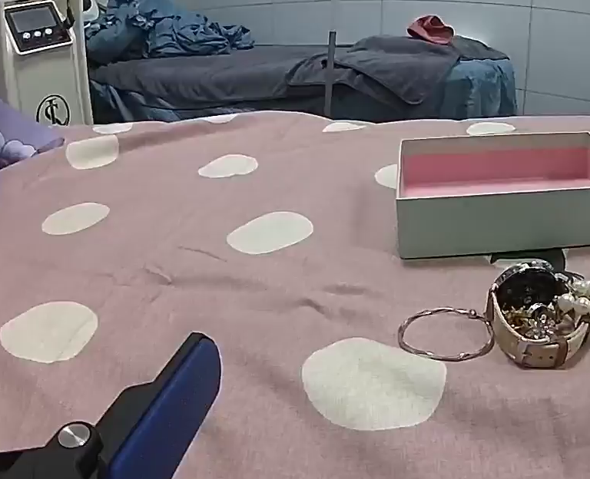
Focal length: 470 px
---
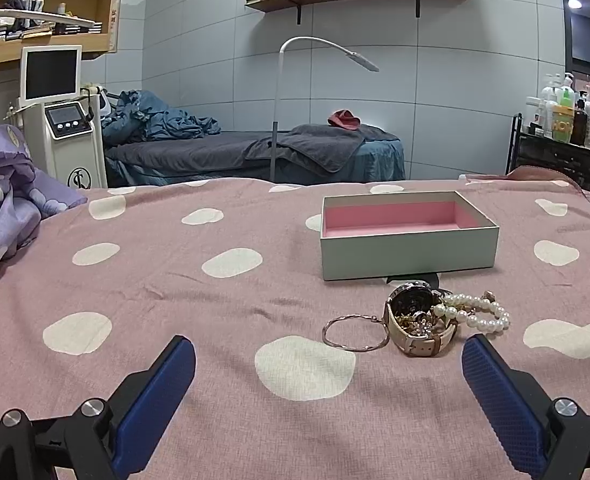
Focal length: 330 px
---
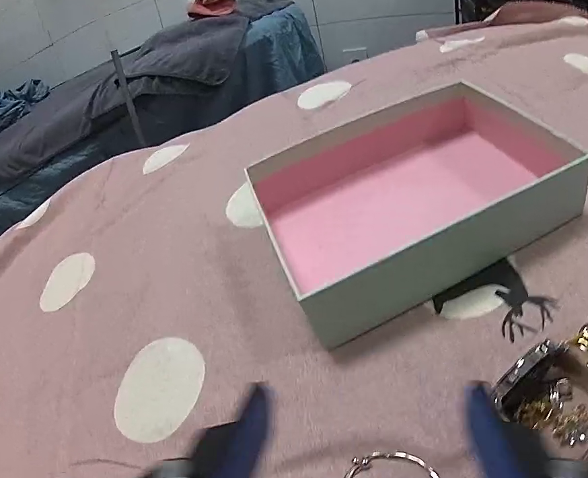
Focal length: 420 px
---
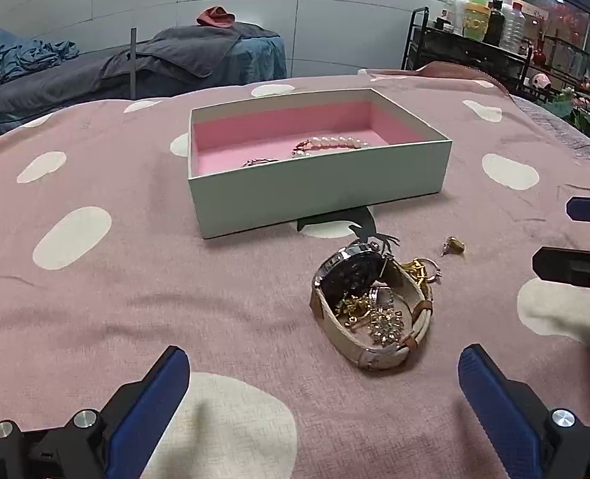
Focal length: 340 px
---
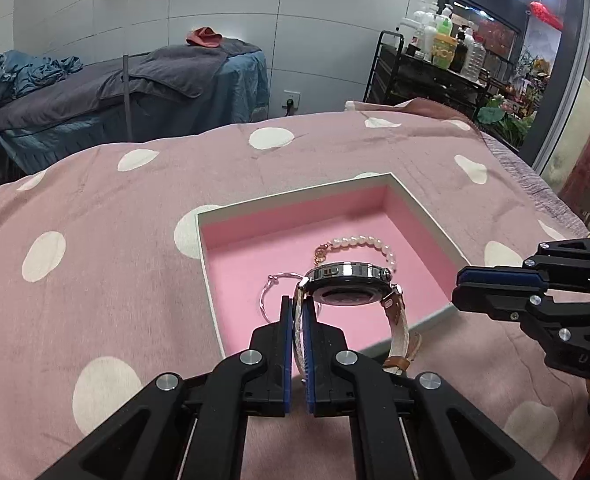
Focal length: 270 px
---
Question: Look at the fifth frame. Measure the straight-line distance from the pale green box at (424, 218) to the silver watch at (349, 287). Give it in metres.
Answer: The real-world distance between the pale green box at (424, 218) and the silver watch at (349, 287) is approximately 0.157 m.

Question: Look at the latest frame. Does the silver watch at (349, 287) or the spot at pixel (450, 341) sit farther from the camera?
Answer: Comparing the spot at pixel (450, 341) and the silver watch at (349, 287), the more distant object is the spot at pixel (450, 341).

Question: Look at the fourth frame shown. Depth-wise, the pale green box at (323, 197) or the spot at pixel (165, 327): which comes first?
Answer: Between the pale green box at (323, 197) and the spot at pixel (165, 327), the one more in the foreground is the spot at pixel (165, 327).

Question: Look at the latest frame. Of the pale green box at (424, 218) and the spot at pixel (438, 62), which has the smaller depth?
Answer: Of the pale green box at (424, 218) and the spot at pixel (438, 62), the shallower in depth is the pale green box at (424, 218).

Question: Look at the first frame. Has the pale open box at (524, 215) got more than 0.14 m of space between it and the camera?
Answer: yes

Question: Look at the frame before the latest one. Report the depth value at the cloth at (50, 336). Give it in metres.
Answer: The z-distance from the camera to the cloth at (50, 336) is 0.147 m.

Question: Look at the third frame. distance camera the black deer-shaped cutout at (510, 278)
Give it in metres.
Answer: The depth of the black deer-shaped cutout at (510, 278) is 0.222 m.

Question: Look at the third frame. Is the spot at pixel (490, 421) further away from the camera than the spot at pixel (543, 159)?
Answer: no

